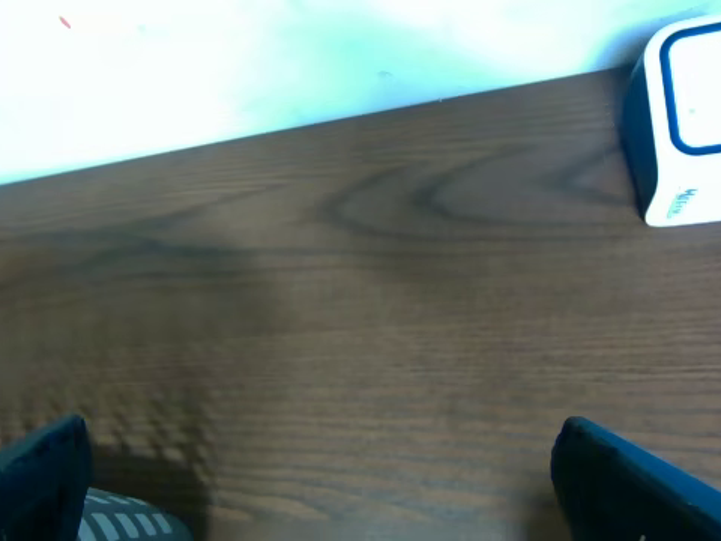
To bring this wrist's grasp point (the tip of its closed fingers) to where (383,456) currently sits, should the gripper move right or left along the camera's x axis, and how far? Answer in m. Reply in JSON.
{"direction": "right", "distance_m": 0.026}

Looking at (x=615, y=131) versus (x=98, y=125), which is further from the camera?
(x=98, y=125)

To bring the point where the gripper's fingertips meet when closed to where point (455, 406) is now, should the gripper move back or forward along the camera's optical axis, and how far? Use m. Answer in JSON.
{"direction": "forward", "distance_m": 0.273}

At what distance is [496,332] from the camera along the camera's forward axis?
1.250 feet

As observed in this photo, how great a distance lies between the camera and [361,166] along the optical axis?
1.494ft

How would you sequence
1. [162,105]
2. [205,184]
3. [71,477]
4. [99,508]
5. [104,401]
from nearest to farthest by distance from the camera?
[71,477] → [99,508] → [104,401] → [162,105] → [205,184]

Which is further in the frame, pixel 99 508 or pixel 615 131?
pixel 615 131

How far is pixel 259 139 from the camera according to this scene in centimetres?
48.8

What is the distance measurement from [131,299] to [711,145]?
47.3 centimetres

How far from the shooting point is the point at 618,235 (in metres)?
0.392

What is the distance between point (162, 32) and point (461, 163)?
0.884ft

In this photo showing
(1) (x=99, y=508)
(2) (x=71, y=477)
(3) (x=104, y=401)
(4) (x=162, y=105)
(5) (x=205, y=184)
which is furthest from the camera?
(5) (x=205, y=184)

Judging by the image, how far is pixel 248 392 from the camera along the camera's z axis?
39.8 centimetres

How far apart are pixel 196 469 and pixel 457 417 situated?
211mm

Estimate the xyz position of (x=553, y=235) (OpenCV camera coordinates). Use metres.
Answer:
(0.152, -0.028, 0.400)

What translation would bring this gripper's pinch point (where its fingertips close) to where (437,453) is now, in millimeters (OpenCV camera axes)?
(65, 98, 263)

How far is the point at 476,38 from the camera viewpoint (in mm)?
404

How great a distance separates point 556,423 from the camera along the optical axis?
0.352 meters

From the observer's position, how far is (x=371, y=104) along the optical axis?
467 mm

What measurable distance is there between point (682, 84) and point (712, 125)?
0.107ft

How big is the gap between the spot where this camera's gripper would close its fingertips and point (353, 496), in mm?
293

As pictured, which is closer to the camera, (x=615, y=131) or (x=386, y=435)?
(x=386, y=435)

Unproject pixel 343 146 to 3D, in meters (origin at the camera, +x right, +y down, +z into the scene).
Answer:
(-0.017, -0.118, 0.467)

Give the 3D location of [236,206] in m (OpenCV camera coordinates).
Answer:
(-0.121, -0.062, 0.466)

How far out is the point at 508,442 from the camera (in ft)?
1.158

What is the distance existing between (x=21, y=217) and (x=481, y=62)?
50.5 cm

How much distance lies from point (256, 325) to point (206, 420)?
88 millimetres
